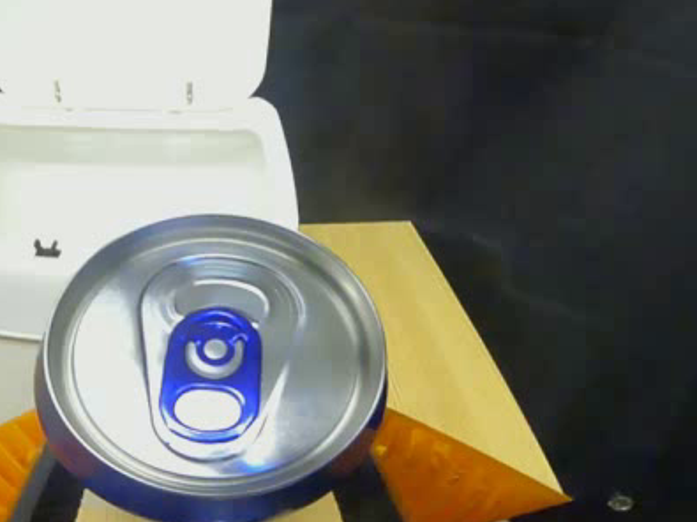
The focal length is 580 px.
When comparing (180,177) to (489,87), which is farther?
(489,87)

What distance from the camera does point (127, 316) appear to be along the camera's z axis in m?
0.094

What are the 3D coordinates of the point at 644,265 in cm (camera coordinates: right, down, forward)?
(36.4, 2.3, 62.2)

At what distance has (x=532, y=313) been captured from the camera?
717mm

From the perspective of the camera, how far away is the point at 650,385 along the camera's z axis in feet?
2.220

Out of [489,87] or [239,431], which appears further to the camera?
[489,87]

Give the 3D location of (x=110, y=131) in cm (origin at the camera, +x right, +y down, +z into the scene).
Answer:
(-14.4, -8.8, 31.2)

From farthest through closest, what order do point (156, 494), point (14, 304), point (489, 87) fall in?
point (489, 87), point (14, 304), point (156, 494)

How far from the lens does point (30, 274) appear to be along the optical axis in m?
0.180

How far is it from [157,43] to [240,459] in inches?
11.40

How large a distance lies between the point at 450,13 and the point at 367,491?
491mm

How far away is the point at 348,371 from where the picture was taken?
0.332 ft

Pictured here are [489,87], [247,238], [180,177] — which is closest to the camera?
[247,238]

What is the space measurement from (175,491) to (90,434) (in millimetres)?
18

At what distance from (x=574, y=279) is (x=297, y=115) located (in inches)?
16.10

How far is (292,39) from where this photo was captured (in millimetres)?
467

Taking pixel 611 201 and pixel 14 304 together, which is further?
pixel 611 201

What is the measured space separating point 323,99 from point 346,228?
203 millimetres

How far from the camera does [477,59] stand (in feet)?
1.742

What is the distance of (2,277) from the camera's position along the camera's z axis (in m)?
0.179

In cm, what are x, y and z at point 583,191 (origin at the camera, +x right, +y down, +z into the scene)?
(28.0, -7.8, 62.3)

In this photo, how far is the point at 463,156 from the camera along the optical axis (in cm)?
63.9

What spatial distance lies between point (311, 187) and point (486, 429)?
1.150 feet
